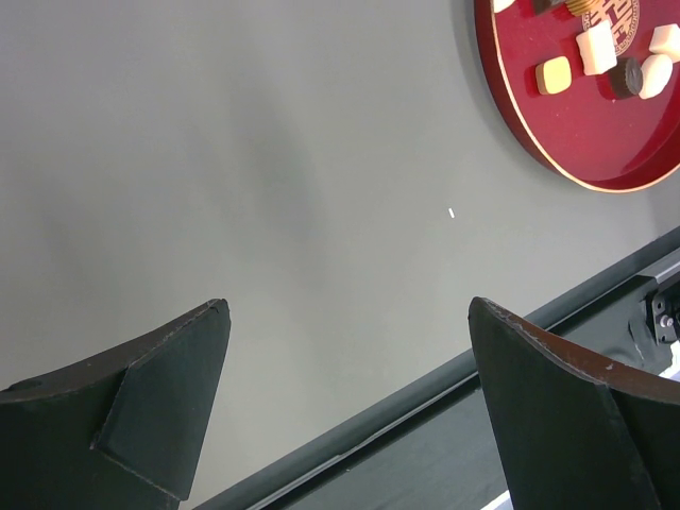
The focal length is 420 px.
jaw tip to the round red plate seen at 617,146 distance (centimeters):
36.3
